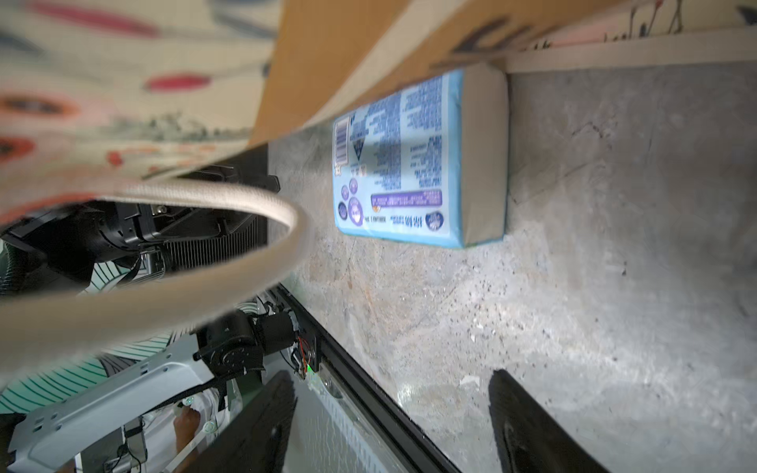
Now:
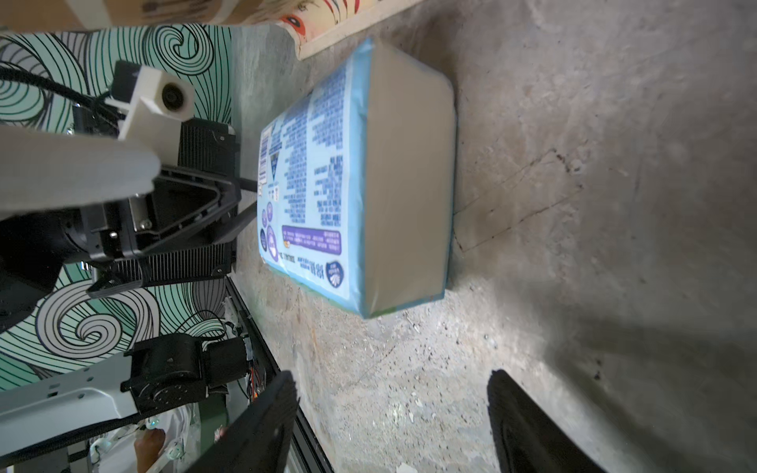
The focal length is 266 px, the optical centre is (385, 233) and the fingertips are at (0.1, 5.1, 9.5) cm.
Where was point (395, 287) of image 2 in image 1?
[478, 228]
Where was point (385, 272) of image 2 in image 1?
[472, 217]
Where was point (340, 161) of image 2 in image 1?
[439, 139]
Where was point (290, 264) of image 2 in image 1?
[378, 225]
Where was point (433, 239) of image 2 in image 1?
[497, 195]
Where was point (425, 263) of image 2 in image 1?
[493, 213]
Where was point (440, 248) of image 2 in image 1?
[500, 203]
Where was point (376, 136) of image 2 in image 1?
[469, 120]
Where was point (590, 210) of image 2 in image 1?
[618, 163]
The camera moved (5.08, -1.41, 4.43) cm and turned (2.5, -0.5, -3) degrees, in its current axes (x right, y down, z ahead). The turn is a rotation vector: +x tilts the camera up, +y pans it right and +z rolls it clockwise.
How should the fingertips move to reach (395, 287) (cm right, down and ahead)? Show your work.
In image 1: (478, 228)
Lens distortion: small
With the camera's turn undone = (478, 228) rotated by (-2.5, 0.5, 3) degrees = (480, 245)
Parallax in x = 480 - 395 = 85 px
Pixels from centre = 480 - 385 = 95 px
Depth = (focal length * move right - pixels from centre * move ahead) / parallax = (266 * 5.08 - 95 * 4.43) / 85 = (1351.28 - 420.85) / 85 = 930.43 / 85 = 10.9 cm
Right of the camera ~ 0.4 cm
Down from the camera ~ 2.0 cm
From the fingertips = (right, down, depth) - fingertips = (0.4, 2.0, 10.9) - (0.1, 5.1, 9.5) = (0.3, -3.1, 1.4) cm
Between the fingers? no
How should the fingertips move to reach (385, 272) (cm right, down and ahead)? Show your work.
In image 1: (472, 217)
Lens distortion: small
With the camera's turn undone = (472, 217) rotated by (-2.5, 0.5, 3) degrees = (475, 233)
Parallax in x = 475 - 385 = 90 px
Pixels from centre = 475 - 385 = 90 px
Depth = (focal length * move right - pixels from centre * move ahead) / parallax = (266 * 5.08 - 90 * 4.43) / 90 = (1351.28 - 398.7) / 90 = 952.58 / 90 = 10.6 cm
Right of the camera ~ 0.0 cm
Down from the camera ~ 1.4 cm
From the fingertips = (right, down, depth) - fingertips = (0.0, 1.4, 10.6) - (0.1, 5.1, 9.5) = (-0.1, -3.7, 1.1) cm
Between the fingers? no
